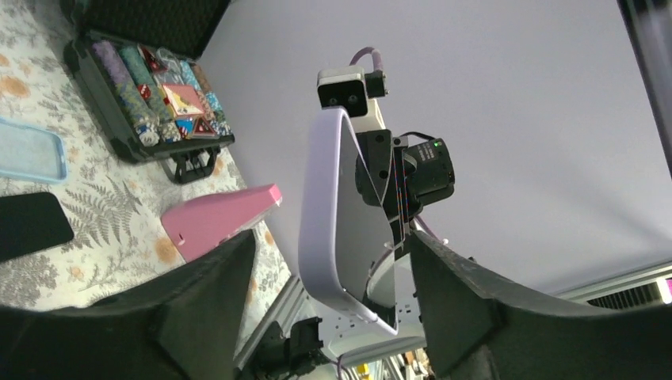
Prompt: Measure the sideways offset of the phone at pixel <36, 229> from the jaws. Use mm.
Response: left by 351 millimeters

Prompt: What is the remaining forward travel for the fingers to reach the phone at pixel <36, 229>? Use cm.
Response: 13.9 centimeters

